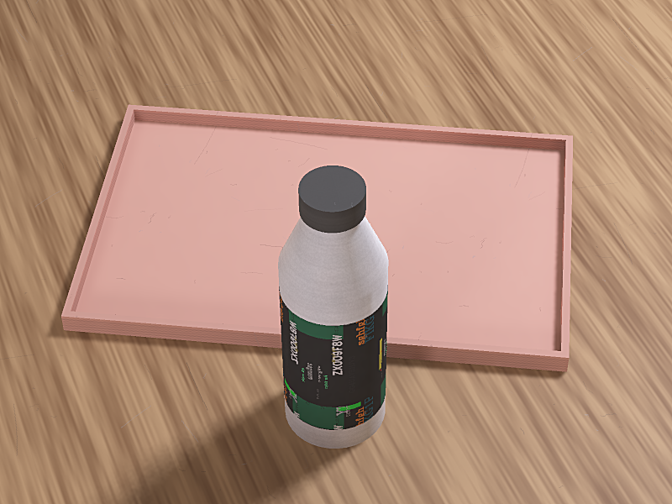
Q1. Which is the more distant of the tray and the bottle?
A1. tray

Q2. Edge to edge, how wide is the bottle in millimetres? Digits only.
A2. 50

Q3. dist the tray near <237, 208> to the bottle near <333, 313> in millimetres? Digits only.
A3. 203

